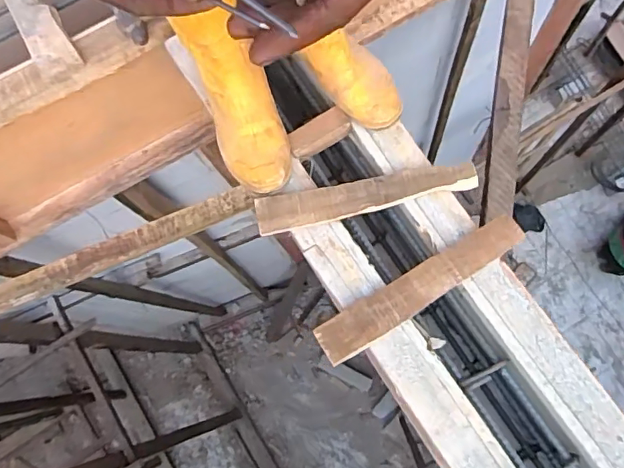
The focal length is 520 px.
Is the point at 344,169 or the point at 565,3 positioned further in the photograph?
the point at 565,3

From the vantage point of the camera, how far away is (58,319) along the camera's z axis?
7.832 feet

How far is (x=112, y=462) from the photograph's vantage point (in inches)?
80.50

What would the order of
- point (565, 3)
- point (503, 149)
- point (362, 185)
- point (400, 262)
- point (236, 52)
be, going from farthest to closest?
point (565, 3) → point (503, 149) → point (400, 262) → point (362, 185) → point (236, 52)

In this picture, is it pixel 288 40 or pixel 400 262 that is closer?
pixel 288 40

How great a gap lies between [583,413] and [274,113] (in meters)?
0.613

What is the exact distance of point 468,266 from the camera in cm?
73.6

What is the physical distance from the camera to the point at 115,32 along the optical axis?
89.3 centimetres

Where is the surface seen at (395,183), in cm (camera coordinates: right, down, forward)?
(12.6, -7.7, 77.4)

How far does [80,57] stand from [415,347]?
0.713 m

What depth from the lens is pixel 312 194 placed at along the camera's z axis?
790mm

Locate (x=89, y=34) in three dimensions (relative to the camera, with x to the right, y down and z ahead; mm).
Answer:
(-369, -332, 897)

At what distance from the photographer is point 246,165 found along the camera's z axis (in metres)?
0.774

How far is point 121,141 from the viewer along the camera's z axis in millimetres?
1171

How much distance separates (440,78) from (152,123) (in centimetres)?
123.9

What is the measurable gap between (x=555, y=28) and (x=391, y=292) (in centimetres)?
194.1

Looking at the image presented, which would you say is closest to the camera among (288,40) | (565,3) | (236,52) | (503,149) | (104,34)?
(288,40)

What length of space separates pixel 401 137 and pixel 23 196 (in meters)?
0.830

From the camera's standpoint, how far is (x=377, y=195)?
30.56 inches

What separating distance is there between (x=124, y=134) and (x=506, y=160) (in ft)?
2.762

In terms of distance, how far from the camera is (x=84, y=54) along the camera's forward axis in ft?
2.927

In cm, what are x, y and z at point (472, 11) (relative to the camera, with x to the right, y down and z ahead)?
(48.6, -67.2, 153.8)
